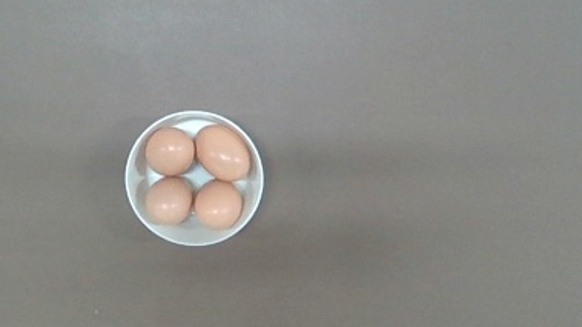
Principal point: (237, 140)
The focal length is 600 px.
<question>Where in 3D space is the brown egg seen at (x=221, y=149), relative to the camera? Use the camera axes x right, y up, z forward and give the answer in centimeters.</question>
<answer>(-1.3, -0.8, 51.1)</answer>
